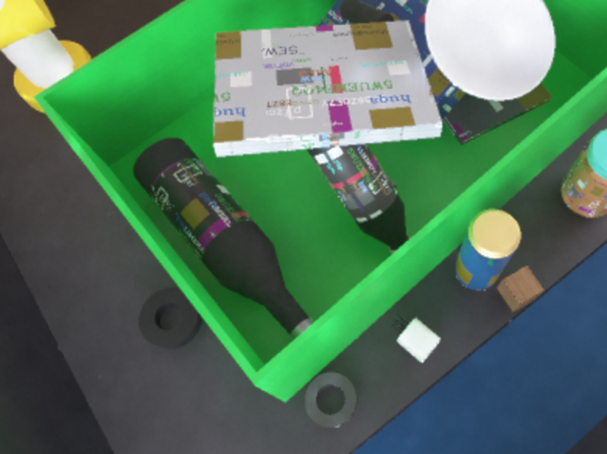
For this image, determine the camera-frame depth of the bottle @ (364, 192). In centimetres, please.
64.0cm
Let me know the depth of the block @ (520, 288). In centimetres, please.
64.4cm
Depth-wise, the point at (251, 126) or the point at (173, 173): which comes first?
The point at (251, 126)
